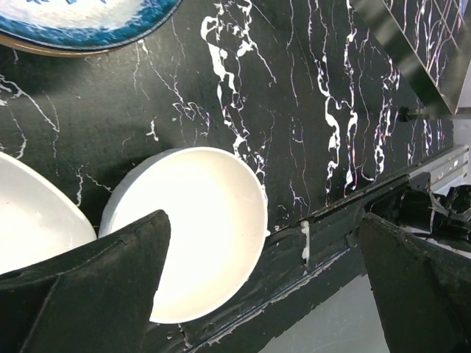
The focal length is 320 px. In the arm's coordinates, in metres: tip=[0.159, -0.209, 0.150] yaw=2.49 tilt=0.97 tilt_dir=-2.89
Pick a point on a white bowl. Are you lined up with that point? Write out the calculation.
White bowl: pixel (197, 183)
Going straight down, the gripper lands at: (158, 182)
Offset right in the image ≈ 0.025 m
Offset up in the image ≈ -0.002 m
Image right, in the arm's axes = (cos(yaw), sin(yaw)) = (cos(2.49), sin(2.49)) = (-0.795, 0.606)
Image up, in the arm's axes = (-sin(yaw), cos(yaw)) = (-0.606, -0.795)
Move = offset right × image right + offset up × image up = 0.025 × (-0.795, 0.606) + (-0.002) × (-0.606, -0.795) = (-0.019, 0.017) m
New position = tip + move = (0.159, -0.209) + (-0.019, 0.017) = (0.140, -0.192) m
Length of the move = √((-0.019)² + 0.017²) = 0.025 m
Lined up (within 0.02 m)? 0.025 ≥ 0.02, so no
